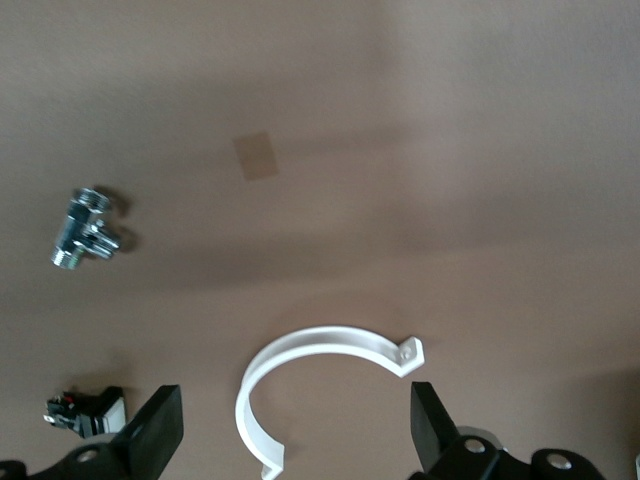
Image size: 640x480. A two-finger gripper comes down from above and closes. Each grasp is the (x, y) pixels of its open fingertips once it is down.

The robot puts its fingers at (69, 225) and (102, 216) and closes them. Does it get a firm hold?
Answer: No

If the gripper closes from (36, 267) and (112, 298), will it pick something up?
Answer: No

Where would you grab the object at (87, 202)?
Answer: [[55, 216], [136, 246]]

